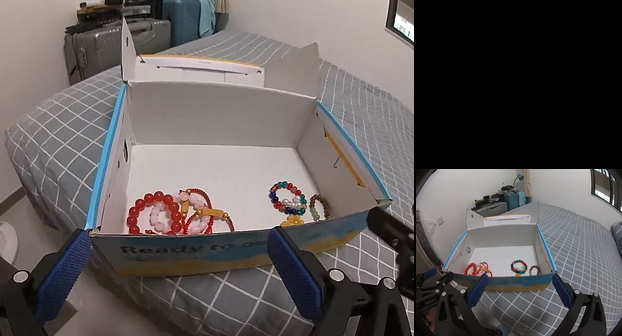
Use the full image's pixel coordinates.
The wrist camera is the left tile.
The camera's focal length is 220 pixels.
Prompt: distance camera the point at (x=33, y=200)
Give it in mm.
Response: 382

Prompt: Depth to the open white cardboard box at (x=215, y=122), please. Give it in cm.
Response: 36.2

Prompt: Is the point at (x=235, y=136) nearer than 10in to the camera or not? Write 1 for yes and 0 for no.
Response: 0

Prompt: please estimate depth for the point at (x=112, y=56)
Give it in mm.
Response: 692

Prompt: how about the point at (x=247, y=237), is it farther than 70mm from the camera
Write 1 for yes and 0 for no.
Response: 1

